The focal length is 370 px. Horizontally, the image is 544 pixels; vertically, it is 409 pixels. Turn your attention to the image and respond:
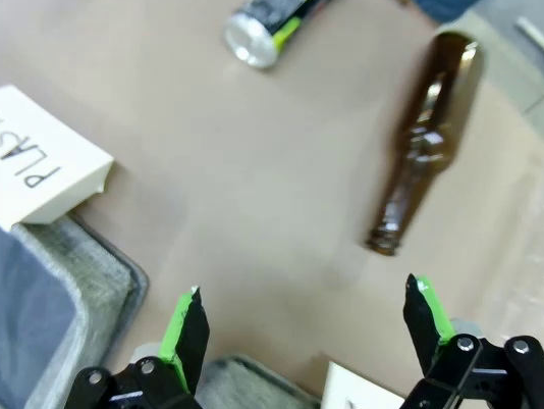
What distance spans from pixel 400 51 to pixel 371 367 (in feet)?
0.81

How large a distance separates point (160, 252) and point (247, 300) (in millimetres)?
66

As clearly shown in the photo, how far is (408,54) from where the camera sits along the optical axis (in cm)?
27.0

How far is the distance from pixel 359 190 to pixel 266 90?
0.10 meters

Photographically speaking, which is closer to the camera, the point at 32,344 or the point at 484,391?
the point at 484,391

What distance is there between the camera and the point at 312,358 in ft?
0.80

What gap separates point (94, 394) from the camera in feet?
0.27

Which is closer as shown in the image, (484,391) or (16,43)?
(484,391)

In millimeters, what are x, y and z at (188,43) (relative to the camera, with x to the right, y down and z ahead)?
(-64, -123, 262)

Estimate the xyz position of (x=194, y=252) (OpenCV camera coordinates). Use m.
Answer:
(-0.052, 0.032, 0.243)

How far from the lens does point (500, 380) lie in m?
0.08

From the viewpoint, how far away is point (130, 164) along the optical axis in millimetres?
246

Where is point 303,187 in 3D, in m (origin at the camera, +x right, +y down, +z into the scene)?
(0.021, -0.012, 0.253)

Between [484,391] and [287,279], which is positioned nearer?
[484,391]

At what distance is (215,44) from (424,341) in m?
0.25

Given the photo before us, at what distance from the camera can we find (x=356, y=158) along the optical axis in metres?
0.26

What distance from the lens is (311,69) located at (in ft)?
0.87

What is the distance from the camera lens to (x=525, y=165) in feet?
0.89

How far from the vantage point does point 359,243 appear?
0.25m

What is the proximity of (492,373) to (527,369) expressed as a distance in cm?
1.0

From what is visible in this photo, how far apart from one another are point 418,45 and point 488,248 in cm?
17.6
